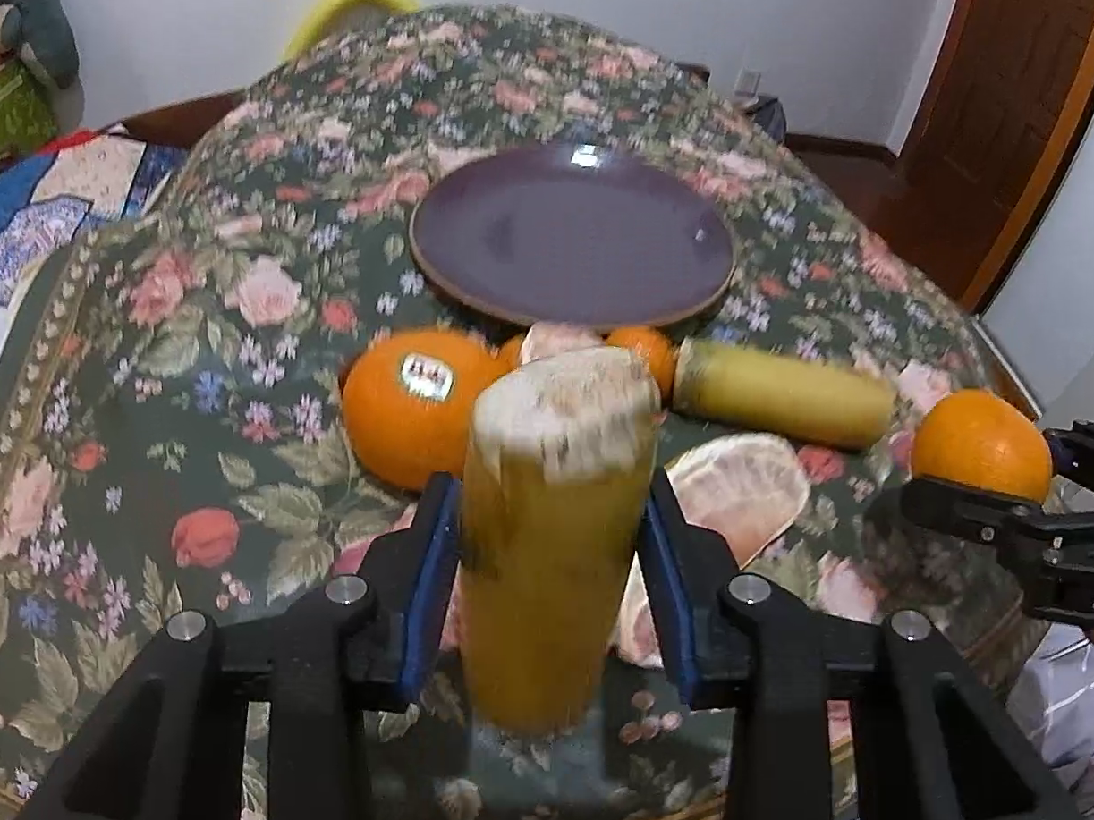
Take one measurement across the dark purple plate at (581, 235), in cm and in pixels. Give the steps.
Physical size ≈ 19.4 cm
Edge pixels: (410, 224), (733, 247)
Size in pixels = sqrt((733 - 410)^2 + (247 - 224)^2) = 324 px
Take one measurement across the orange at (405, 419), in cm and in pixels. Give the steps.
Physical size ≈ 5.9 cm
Edge pixels: (380, 478), (443, 330)
Size in pixels = sqrt((443 - 380)^2 + (478 - 330)^2) = 161 px
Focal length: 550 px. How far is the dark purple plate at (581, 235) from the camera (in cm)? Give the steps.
Distance from the camera = focal length * physical size / size in pixels = 550 * 19.4 / 324 = 32.9 cm
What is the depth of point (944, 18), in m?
1.463
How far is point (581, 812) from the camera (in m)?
0.121
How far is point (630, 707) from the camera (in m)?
0.146
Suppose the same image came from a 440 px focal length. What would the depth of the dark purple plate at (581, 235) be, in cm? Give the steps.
Distance from the camera = focal length * physical size / size in pixels = 440 * 19.4 / 324 = 26.3 cm
